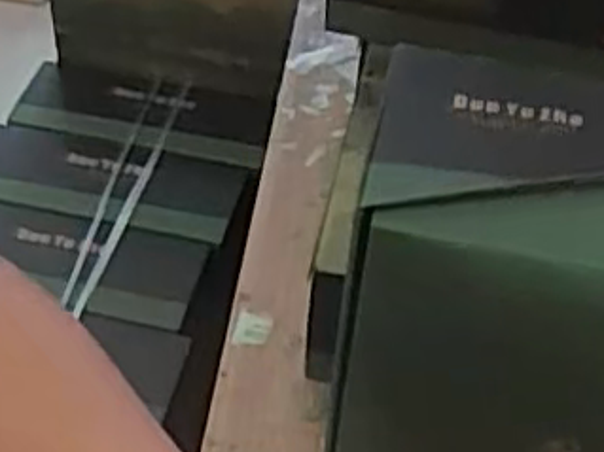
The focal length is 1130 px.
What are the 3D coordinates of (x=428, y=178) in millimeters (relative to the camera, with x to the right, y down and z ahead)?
(60, -22, 547)

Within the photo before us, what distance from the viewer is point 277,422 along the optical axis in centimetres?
84.0

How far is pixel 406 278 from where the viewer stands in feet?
1.799

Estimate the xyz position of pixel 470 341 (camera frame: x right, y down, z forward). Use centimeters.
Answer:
(8.5, 5.9, 57.3)

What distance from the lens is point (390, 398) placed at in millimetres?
618

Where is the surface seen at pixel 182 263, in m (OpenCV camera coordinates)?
(-0.135, 0.043, 1.269)

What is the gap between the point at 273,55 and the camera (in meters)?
1.401

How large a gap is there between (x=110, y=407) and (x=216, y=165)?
0.990 m

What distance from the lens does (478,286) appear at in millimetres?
542

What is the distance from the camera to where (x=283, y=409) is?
2.766 ft

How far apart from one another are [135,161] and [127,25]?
0.189m

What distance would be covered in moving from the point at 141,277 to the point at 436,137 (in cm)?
71.9

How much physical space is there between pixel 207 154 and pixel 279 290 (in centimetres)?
49.2

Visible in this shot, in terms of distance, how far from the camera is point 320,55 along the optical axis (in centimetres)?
114.8

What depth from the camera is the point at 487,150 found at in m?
0.585

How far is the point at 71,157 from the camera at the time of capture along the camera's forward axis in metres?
1.358
